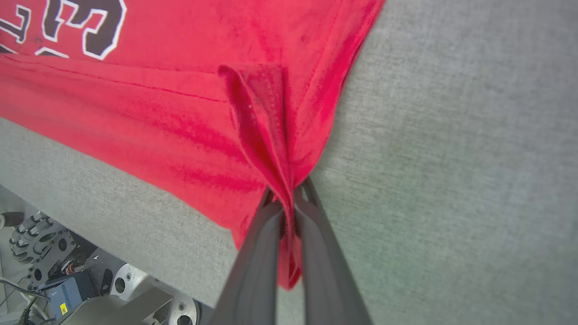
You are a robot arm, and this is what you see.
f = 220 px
[request] what depth is point (146, 96) at
I need it in cm. Just the number.
[reply] 12.5
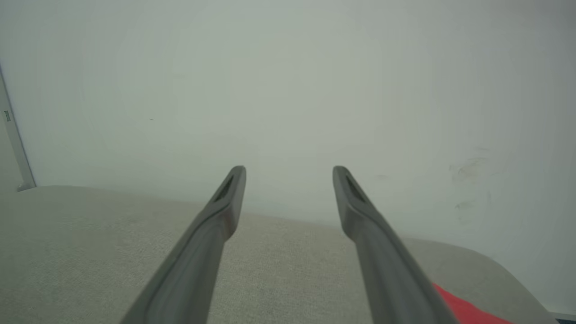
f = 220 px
[request] what depth is point (141, 61) at
I need it in cm. Just the number.
[reply] 59.6
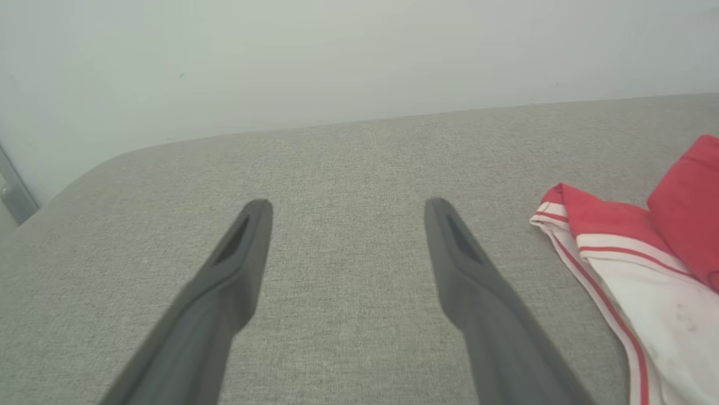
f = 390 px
[request] what depth is point (577, 80) at
I need it in cm. Just the number.
[reply] 62.3
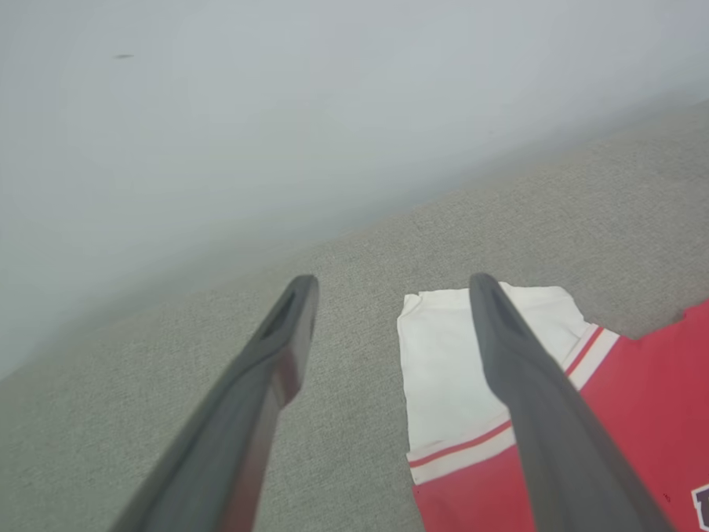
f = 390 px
[request] what depth is point (696, 155) at
I need it in cm. Just the number.
[reply] 35.2
